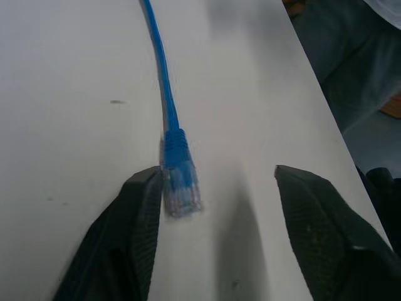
Q1. Estimate the distance from the camera to the point at (279,179). Measure in inches.
A1. 3.8

Q2. Measure the straight-line distance from the point at (148,192) to the plug at (180,188). Measure in inches.
A2. 0.8

Q3. Guess how far the plug at (180,188) is from the lens. Measure in inches.
A3. 4.0

Q4. Is the point at (231,184) nearer the camera than the point at (76,249), or is it the reverse?
A4. point at (76,249)

Q5. Distance from camera to the point at (348,215): does it exceed 4 in? (Y/N)
A5. N

Q6. How far from the camera would you say the point at (262,283) is in inches?
A6. 3.9

Q7. Find the real distance, not the image one, between the point at (76,249) and the point at (279,179). Measure in inches.
A7. 3.0

